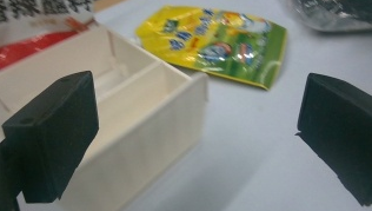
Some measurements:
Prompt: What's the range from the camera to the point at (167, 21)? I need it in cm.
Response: 37.7 centimeters.

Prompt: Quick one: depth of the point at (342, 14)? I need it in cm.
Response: 35.1 centimeters.

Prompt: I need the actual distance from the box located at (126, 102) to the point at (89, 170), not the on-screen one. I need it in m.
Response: 0.094 meters.

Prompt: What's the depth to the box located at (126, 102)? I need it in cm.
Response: 22.7 centimeters.

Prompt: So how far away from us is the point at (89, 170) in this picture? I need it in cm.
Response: 14.1 centimeters.

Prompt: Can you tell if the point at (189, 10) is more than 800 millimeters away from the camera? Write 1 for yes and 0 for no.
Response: 0

